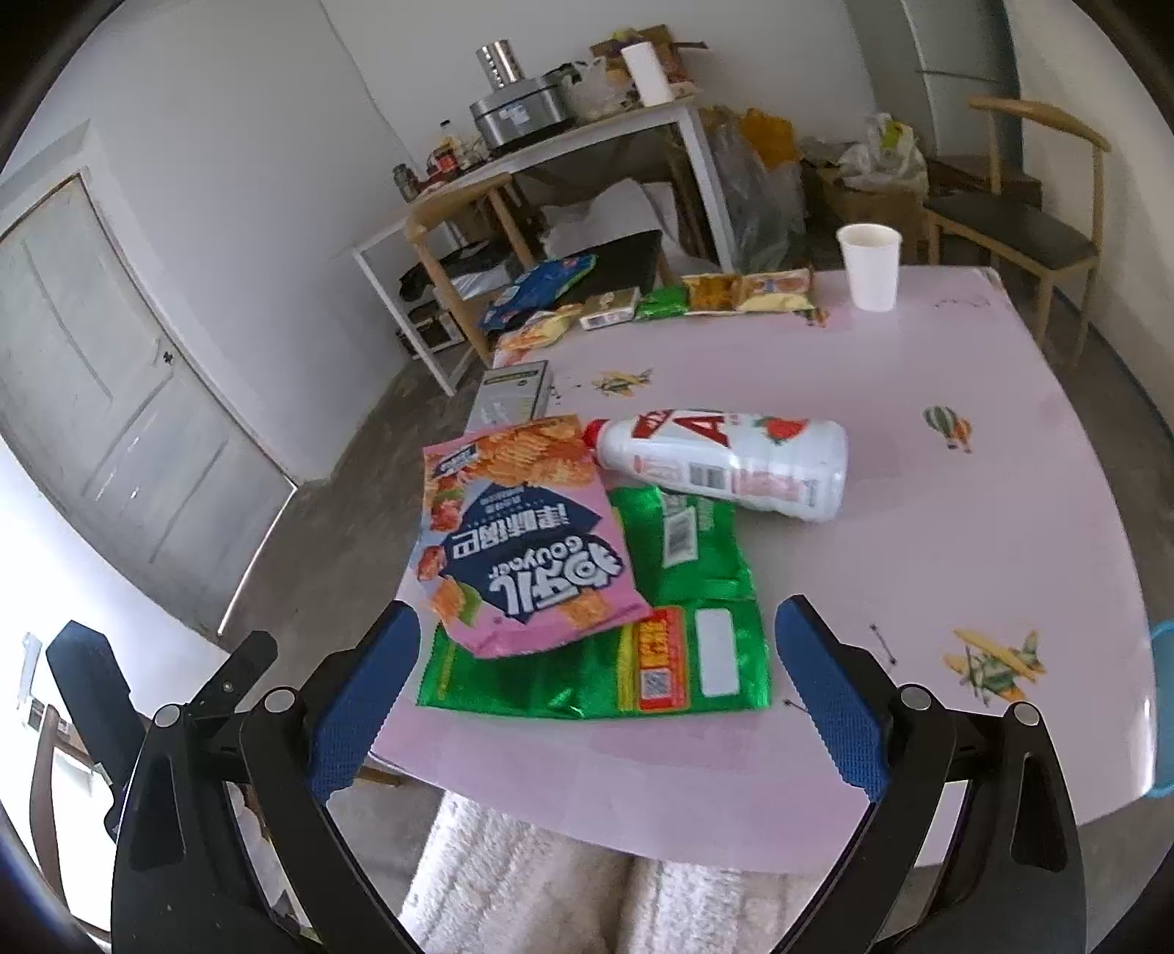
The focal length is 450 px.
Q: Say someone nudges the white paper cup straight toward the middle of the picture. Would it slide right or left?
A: left
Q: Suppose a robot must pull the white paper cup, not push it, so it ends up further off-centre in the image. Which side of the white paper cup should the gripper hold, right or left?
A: right
